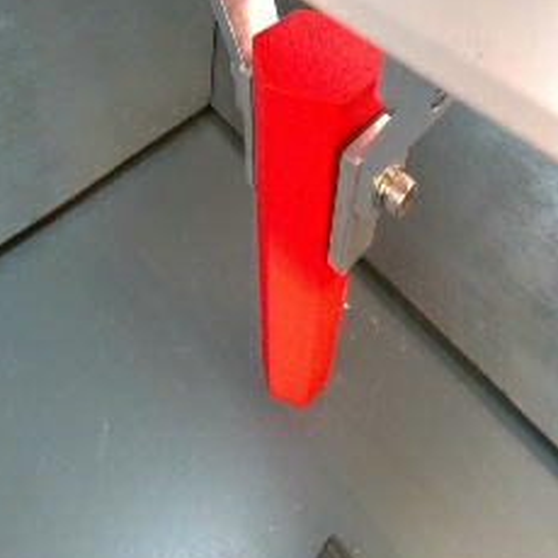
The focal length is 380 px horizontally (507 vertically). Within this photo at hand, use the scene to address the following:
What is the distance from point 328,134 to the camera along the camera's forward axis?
125 millimetres

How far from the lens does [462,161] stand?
229 millimetres

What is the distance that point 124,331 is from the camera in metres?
0.24

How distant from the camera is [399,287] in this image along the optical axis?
24.4cm

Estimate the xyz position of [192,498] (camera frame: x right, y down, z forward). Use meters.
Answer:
(-0.045, 0.086, 0.196)

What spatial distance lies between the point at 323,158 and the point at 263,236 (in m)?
0.04

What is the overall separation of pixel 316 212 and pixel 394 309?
0.424 ft

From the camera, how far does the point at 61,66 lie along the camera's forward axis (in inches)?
10.68

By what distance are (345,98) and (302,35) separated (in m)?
0.03

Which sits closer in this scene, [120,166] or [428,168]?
[428,168]

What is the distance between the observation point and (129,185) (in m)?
0.30

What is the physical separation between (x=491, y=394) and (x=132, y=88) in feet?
0.99

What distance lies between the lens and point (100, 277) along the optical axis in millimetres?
258

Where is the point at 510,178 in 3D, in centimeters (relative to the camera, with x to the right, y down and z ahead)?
(13.3, -4.3, 21.6)

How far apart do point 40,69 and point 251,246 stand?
0.569 ft

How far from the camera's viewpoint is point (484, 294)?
0.722 feet

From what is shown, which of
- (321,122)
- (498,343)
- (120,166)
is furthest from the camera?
(120,166)

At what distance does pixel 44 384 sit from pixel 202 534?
116mm

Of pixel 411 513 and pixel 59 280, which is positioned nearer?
pixel 411 513

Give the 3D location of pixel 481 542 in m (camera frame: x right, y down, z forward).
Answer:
(0.103, 0.100, 0.190)

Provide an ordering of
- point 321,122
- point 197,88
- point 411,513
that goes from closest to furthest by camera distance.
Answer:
point 321,122
point 411,513
point 197,88

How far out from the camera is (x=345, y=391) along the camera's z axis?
22.5cm

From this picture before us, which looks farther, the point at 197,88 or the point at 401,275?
the point at 197,88
